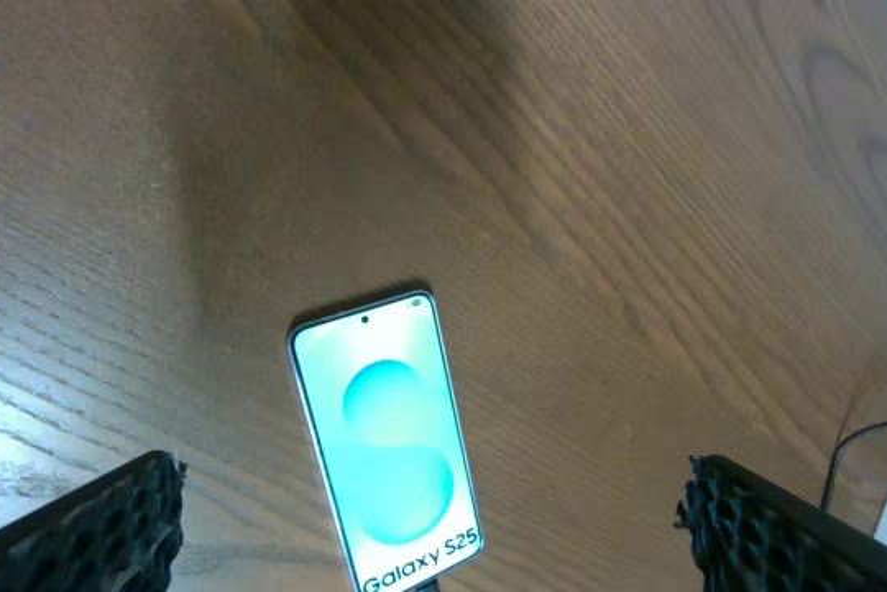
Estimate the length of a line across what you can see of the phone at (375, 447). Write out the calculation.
Actual size ~ 7.0 cm
Edges: (319, 462), (459, 427)
Size in pixels = sqrt((459 - 319)**2 + (462 - 427)**2) = 144 px
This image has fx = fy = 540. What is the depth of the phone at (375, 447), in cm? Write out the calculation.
Depth = focal length * actual size / size in pixels = 540 * 7.0 / 144 = 26.2 cm
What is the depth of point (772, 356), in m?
0.398
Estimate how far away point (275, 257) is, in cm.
22.7
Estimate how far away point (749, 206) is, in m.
0.368
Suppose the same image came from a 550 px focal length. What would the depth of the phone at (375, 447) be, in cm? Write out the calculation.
Depth = focal length * actual size / size in pixels = 550 * 7.0 / 144 = 26.7 cm
